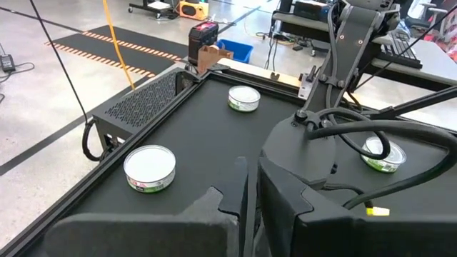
the lid at (150, 163) observed depth	404 mm.
L/R offset to the lid at (150, 163)	Left: 151 mm.
